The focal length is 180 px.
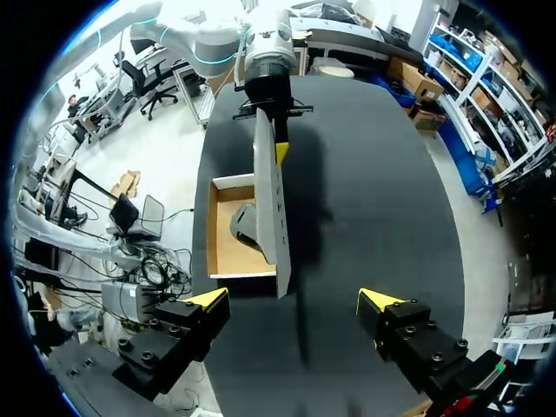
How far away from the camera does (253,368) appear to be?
27.7cm

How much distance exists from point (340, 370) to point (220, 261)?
0.342 m

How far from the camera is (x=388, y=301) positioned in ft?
0.258

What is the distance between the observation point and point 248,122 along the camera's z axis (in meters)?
0.452

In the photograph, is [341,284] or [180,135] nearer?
[341,284]

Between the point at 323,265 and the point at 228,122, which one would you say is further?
the point at 228,122

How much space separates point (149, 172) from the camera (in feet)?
4.173

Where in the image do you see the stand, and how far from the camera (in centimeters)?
(246,225), 34.3 centimeters

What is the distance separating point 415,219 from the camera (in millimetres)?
383

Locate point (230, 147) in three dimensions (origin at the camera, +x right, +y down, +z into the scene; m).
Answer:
(-0.155, -0.194, 0.424)

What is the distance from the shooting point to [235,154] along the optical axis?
1.370ft

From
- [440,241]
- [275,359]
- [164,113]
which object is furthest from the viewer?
[164,113]

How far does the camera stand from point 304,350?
0.294m

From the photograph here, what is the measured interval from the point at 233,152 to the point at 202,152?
0.090 m

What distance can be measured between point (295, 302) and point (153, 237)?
3.593ft

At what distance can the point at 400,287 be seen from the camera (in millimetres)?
334

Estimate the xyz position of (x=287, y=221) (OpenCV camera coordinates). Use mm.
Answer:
(-6, -1, 369)

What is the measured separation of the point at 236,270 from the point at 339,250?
20.6 centimetres

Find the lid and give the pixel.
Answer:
(267,200)
